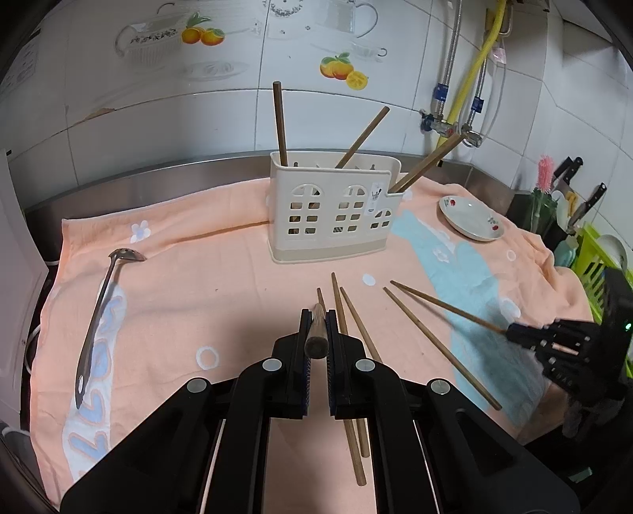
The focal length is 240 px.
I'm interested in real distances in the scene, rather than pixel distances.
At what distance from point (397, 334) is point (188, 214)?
0.35 m

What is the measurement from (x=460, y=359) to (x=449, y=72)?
1.780ft

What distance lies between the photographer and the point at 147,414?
15.0 centimetres

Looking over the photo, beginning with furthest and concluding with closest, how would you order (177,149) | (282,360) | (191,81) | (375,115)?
(375,115)
(177,149)
(191,81)
(282,360)

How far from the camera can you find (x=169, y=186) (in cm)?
31.7

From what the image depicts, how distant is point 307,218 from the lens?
308mm

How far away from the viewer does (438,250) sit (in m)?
0.42

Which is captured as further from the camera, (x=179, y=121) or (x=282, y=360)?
(x=179, y=121)

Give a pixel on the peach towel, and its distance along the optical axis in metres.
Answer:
(222, 301), 0.274 metres

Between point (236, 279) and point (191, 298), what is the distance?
6.6 cm

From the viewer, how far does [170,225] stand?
0.33 m

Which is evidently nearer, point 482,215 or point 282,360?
point 282,360

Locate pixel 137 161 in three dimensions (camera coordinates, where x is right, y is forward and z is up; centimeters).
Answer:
(-28.8, 28.6, 14.8)

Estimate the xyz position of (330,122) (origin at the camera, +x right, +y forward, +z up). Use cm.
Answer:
(2.0, 39.6, 24.0)

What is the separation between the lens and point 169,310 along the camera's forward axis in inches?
9.56

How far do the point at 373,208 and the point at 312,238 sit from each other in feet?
0.31

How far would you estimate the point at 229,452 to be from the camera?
38 mm

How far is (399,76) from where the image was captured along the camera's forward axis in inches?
14.64
